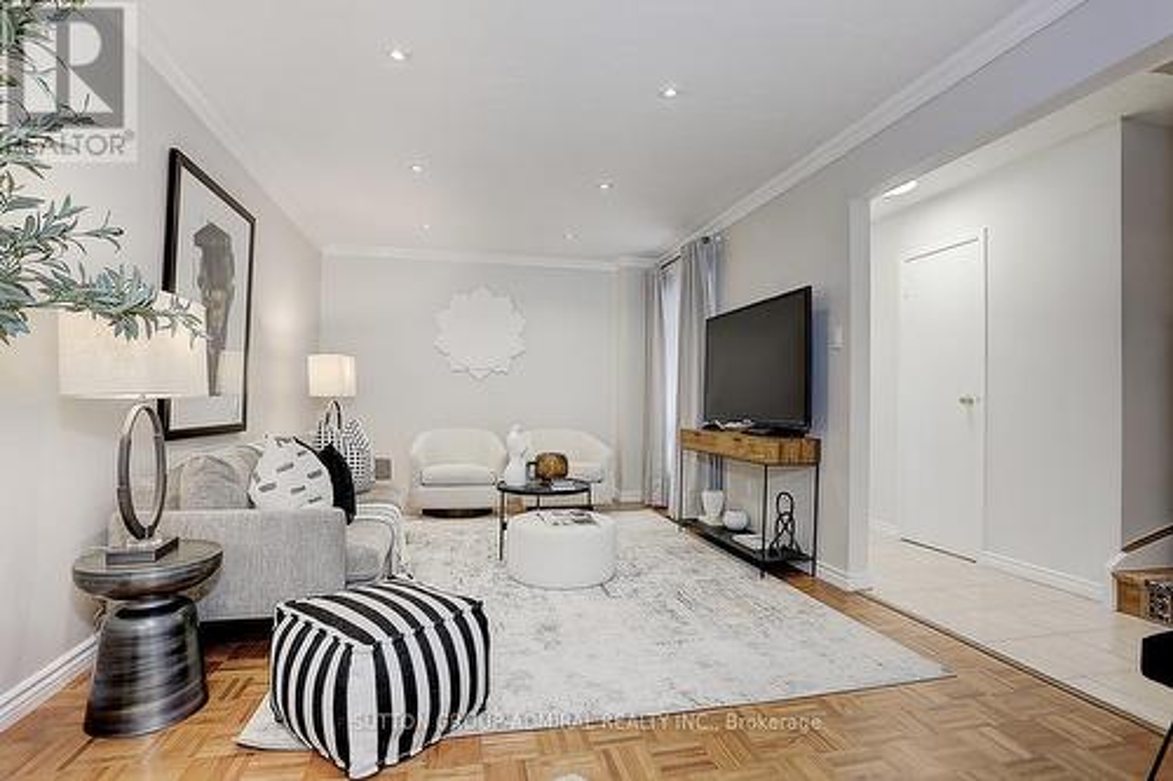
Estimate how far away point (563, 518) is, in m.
3.666
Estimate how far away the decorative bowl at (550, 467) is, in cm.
415.6
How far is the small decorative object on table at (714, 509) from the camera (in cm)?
455.5
